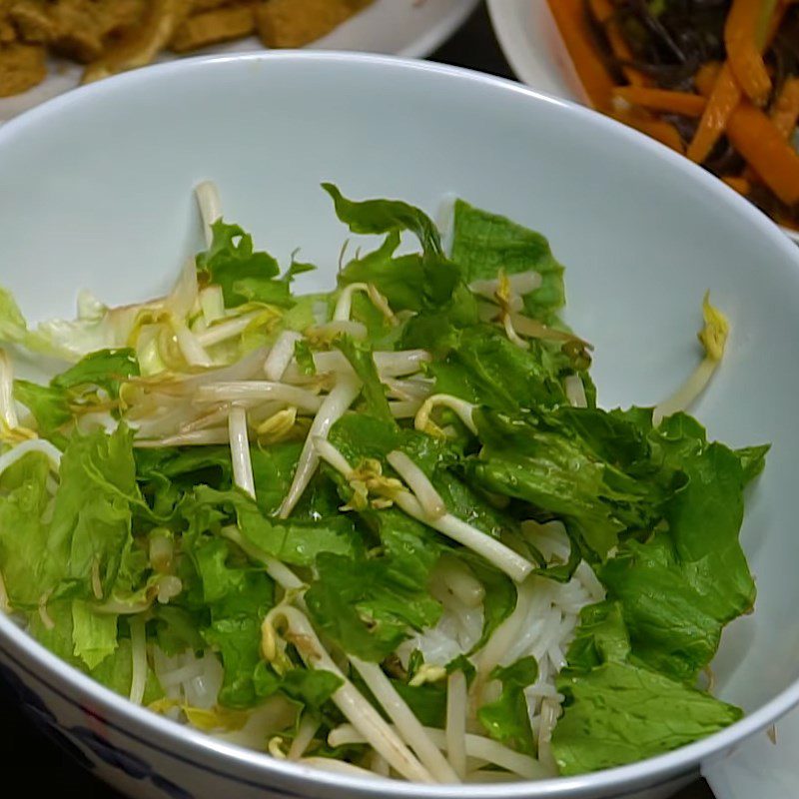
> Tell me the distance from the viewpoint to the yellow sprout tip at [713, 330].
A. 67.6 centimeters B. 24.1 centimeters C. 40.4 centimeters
C
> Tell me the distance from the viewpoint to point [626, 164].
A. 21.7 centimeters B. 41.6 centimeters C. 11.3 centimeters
B
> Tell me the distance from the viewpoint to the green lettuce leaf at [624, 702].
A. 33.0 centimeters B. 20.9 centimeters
A
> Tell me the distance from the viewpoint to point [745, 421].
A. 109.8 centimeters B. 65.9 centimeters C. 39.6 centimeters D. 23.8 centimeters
C
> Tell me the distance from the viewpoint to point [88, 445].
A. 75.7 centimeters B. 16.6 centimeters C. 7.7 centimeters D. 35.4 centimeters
D
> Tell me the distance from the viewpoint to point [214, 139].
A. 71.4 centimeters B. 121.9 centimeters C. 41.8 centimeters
C
